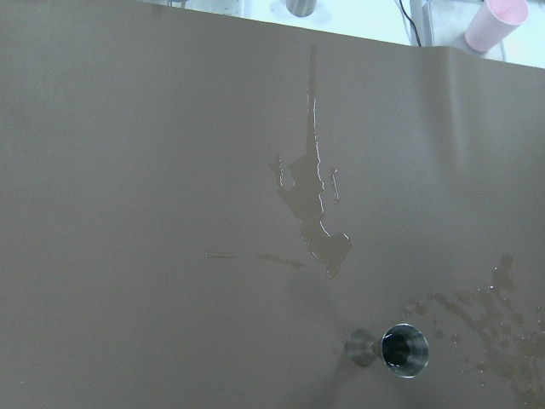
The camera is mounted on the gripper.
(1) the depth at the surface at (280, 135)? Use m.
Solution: Around 0.551 m.
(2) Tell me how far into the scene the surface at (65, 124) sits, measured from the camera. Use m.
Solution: About 0.518 m.
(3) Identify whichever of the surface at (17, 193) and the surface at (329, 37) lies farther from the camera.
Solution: The surface at (329, 37) is deeper.
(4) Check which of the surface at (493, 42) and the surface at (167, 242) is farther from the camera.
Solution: The surface at (493, 42), it's more distant.
